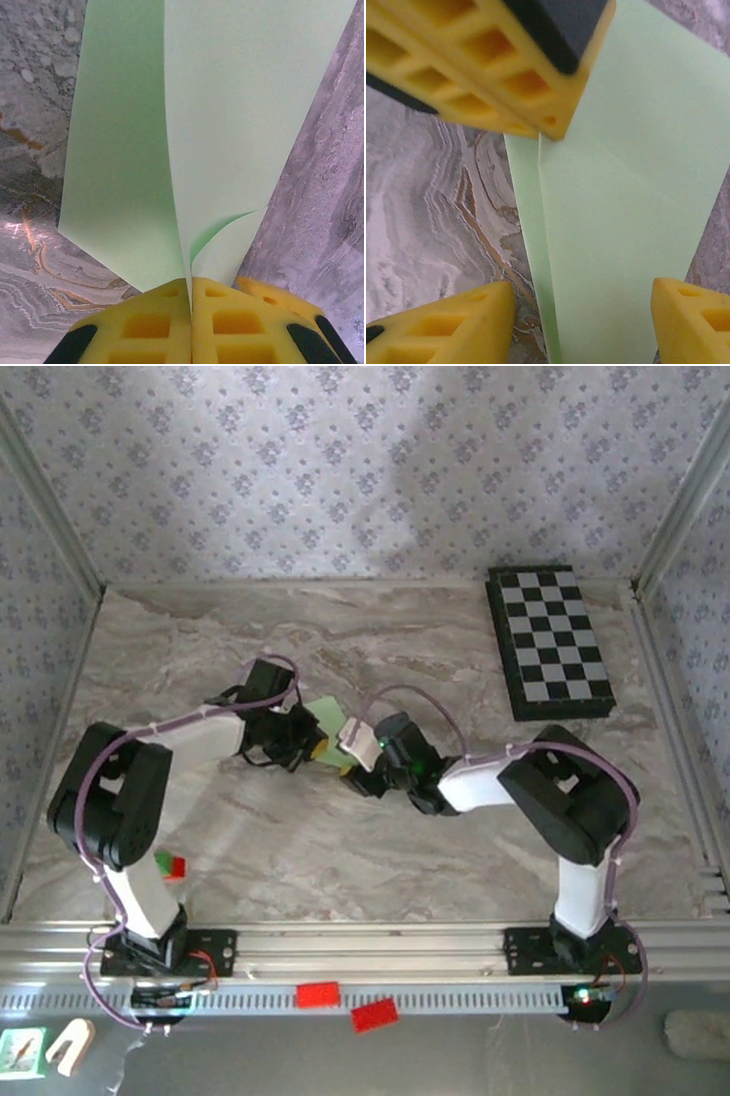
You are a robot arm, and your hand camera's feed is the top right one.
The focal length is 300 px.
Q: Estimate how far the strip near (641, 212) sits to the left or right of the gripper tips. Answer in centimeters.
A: Right by 2.4 cm
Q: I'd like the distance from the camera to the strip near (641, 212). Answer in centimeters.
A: Approximately 12.1 cm
